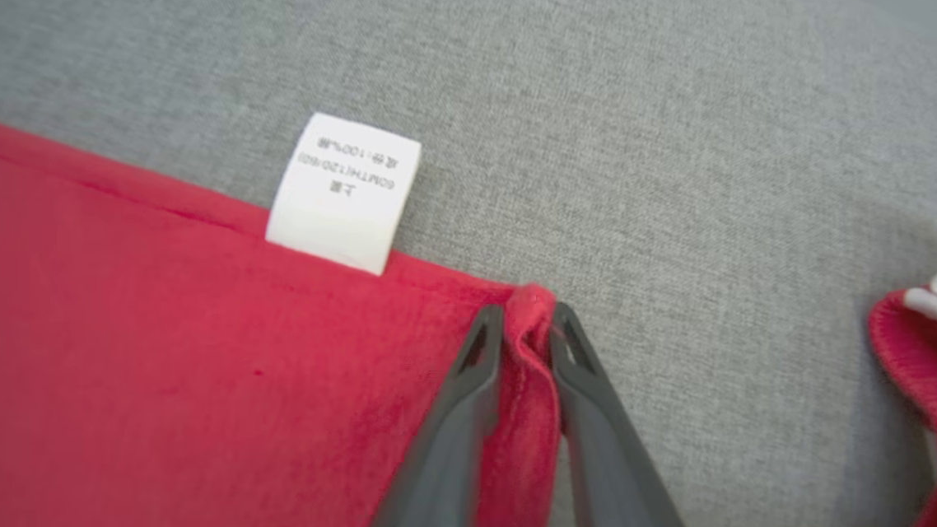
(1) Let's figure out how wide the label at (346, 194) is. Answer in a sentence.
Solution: That'd be about 2.6 cm.
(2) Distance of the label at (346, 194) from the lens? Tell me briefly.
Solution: Estimated at 8.8 cm.
